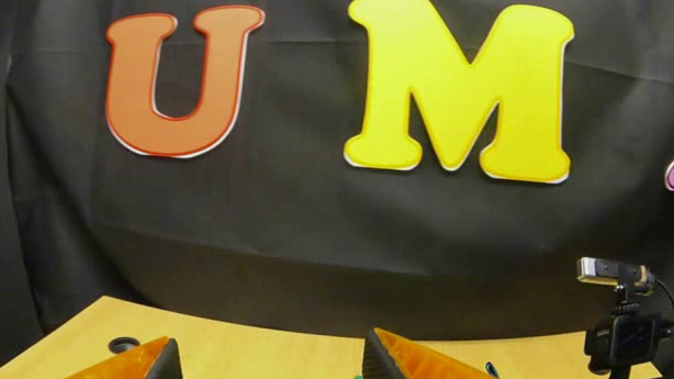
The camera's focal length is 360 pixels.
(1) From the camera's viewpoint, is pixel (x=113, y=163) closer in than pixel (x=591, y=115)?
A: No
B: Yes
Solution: A
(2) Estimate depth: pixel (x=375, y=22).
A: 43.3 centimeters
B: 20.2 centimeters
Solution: A
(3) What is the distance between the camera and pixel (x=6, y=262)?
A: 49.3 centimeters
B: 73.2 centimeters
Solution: A
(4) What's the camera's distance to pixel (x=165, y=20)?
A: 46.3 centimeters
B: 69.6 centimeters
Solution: A
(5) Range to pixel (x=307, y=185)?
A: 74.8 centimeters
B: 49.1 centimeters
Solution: B
